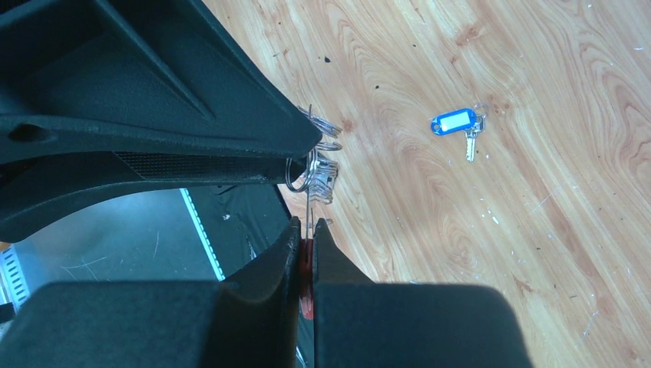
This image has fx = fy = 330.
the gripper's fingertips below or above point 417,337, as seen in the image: above
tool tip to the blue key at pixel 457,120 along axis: 21 cm
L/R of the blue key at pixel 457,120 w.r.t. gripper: right
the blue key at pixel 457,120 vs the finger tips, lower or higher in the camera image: higher
